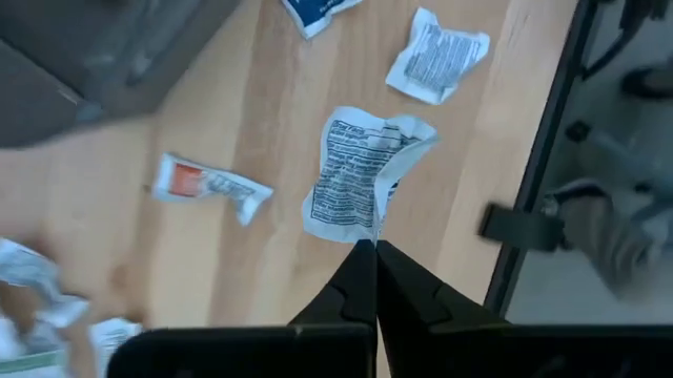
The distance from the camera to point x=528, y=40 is 208mm.
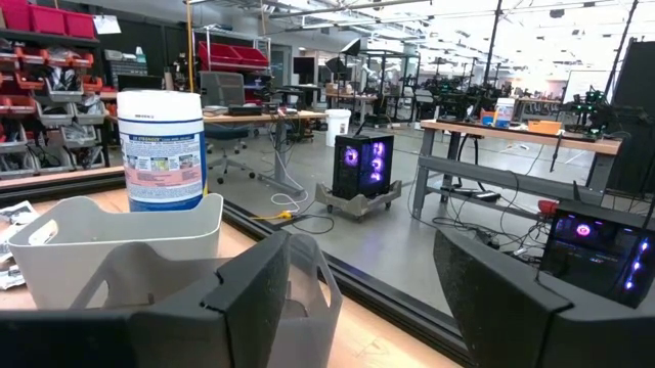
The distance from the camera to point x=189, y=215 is 465mm.
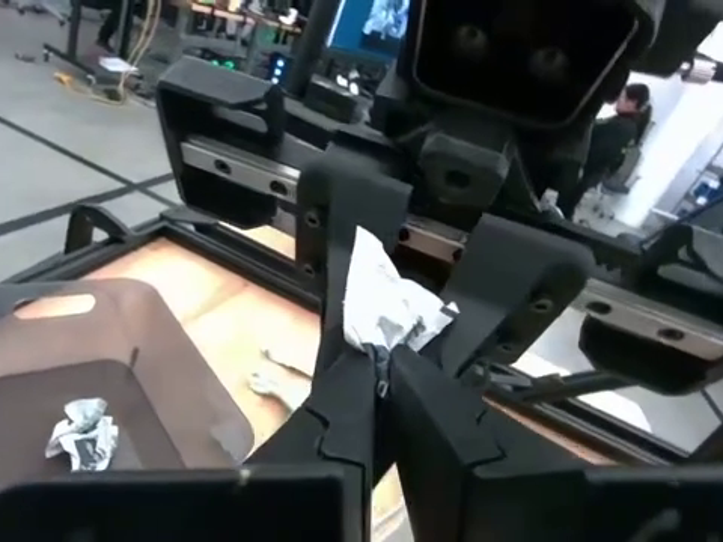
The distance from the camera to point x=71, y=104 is 3265mm.
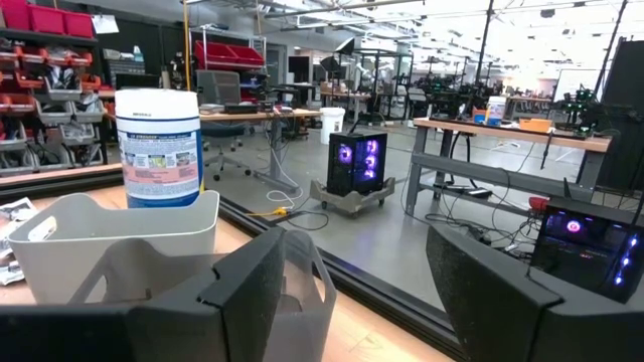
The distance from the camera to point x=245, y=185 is 3320mm.
